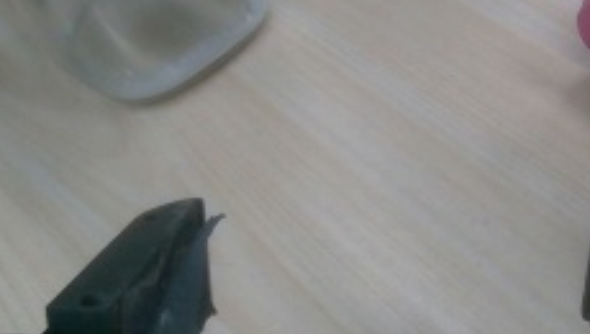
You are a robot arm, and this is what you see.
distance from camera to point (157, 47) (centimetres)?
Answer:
20.9 centimetres
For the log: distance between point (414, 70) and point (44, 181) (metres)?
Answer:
0.124 metres
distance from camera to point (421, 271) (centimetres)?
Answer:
14.6 centimetres
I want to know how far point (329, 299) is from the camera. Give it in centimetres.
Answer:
14.5 centimetres
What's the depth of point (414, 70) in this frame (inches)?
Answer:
7.4 inches
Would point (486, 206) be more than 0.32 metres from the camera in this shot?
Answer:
No
